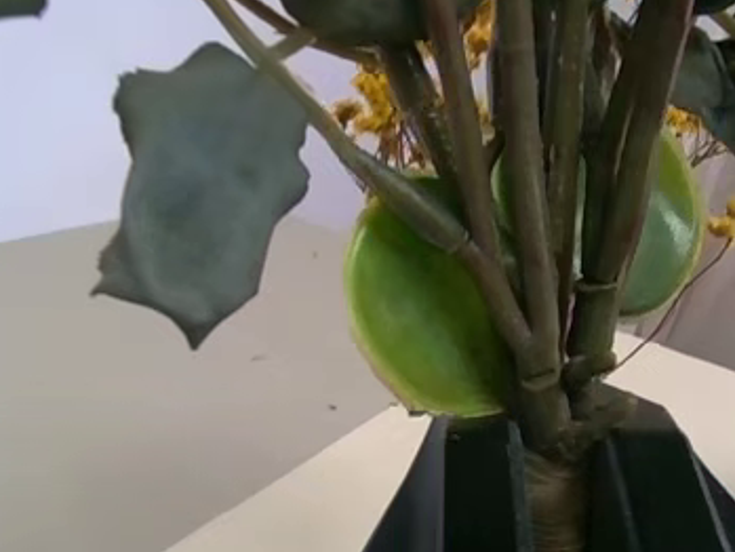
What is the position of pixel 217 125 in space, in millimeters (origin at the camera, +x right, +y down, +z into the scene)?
(-16, -16, 93)

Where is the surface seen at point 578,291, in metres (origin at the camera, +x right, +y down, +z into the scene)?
(0.022, 0.002, 0.086)

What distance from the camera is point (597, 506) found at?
79mm

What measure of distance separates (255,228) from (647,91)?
0.144 feet

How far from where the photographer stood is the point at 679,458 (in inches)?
3.03

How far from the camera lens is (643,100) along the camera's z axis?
8.0cm

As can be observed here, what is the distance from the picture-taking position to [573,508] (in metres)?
0.08

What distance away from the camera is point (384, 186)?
0.09 metres

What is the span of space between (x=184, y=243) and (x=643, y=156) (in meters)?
0.05

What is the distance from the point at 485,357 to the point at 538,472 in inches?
0.55

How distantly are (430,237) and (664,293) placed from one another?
2.9 centimetres

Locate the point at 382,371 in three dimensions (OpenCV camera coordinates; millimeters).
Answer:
(2, 11, 92)

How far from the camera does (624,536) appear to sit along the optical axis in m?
0.07

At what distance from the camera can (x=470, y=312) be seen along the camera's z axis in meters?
0.09

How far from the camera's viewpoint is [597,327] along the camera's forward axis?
8.5cm

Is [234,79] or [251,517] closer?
[234,79]

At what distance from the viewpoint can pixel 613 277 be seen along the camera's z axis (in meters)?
0.08

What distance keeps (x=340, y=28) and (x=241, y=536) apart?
1.228ft
